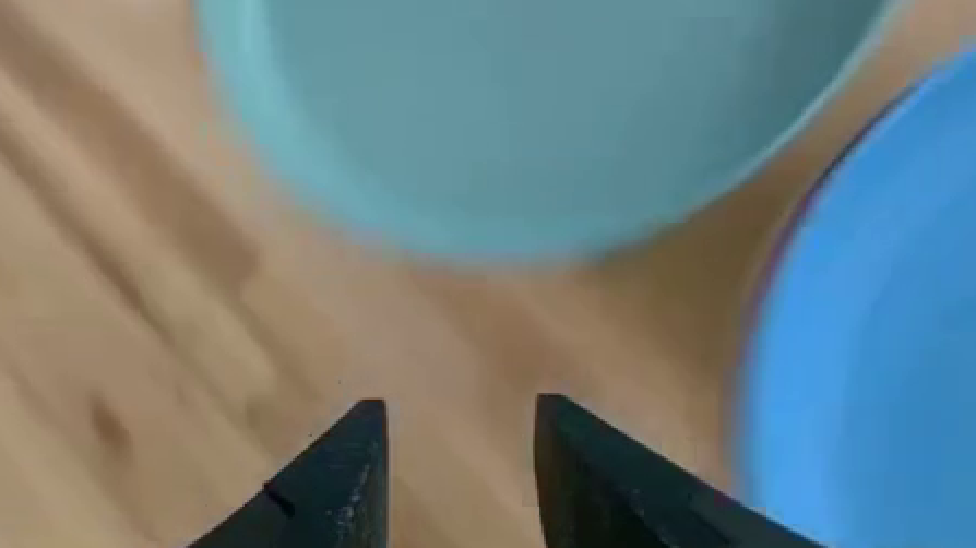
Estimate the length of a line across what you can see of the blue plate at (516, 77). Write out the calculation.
Actual size ≈ 16.4 cm
Edge pixels: (219, 86), (832, 86)
Size in the image = 832 - 219 = 613 px
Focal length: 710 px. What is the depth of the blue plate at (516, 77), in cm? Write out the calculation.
Distance from the camera = focal length · actual size / size in the image = 710 · 16.4 / 613 = 19.0 cm
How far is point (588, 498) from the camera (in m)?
0.081
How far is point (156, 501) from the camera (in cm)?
43.0
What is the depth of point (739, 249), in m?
0.328
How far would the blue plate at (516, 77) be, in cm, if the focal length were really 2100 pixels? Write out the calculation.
Distance from the camera = focal length · actual size / size in the image = 2100 · 16.4 / 613 = 56.2 cm
